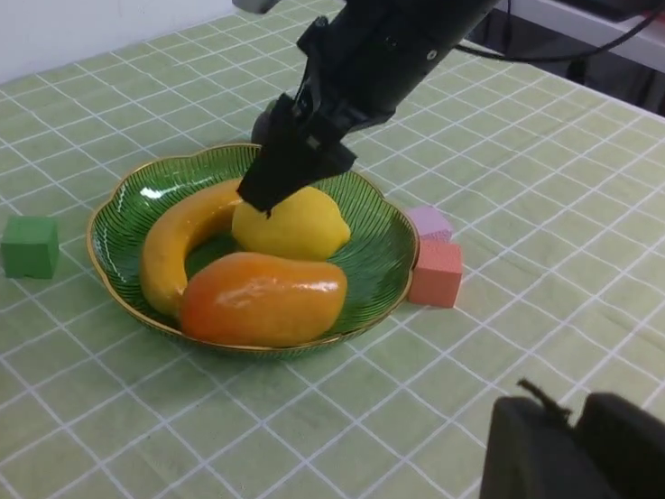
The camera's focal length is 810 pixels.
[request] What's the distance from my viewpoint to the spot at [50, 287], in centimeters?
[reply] Depth: 57.1 cm.
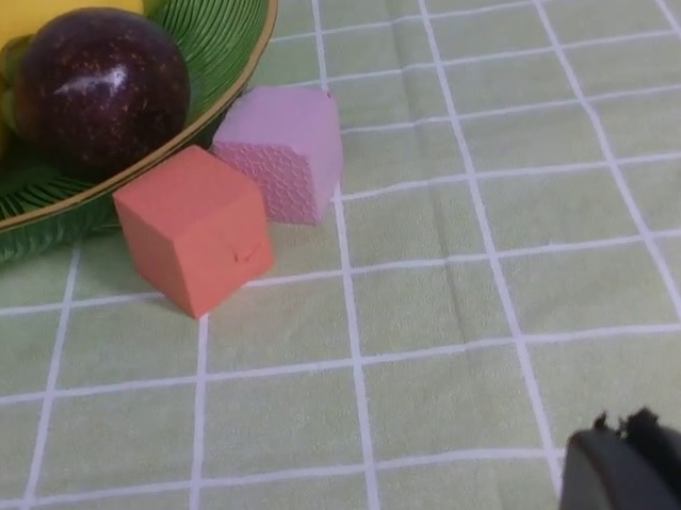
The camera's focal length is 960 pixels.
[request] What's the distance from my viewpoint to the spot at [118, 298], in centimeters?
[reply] Depth: 32.0 cm.
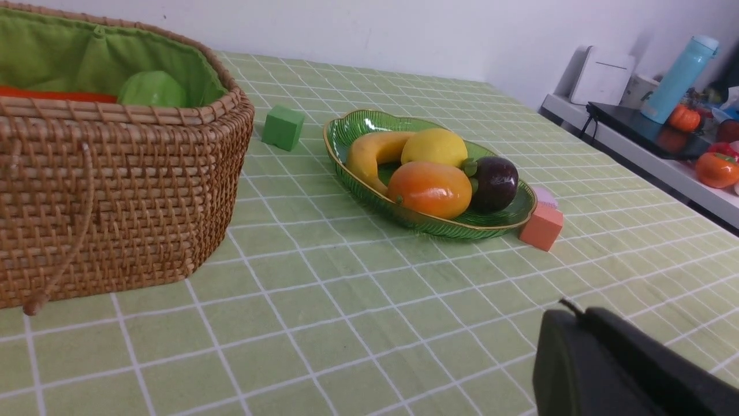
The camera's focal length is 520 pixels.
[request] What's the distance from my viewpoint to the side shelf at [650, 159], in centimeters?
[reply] Depth: 106.0 cm.
